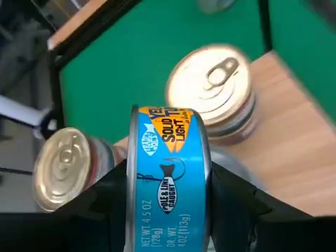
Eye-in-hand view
The scene depth at point (137, 128) is 94 mm.
The scene depth at the blue-labelled tin at (167, 175) is 85 mm.
The scene depth at point (5, 34) is 2194 mm.
The scene depth at point (141, 211) is 82 mm.
The scene depth at point (231, 137) is 254 mm.
The scene depth at point (295, 99) is 267 mm.
Of point (213, 93) and point (137, 165), the camera is farther from point (213, 93).
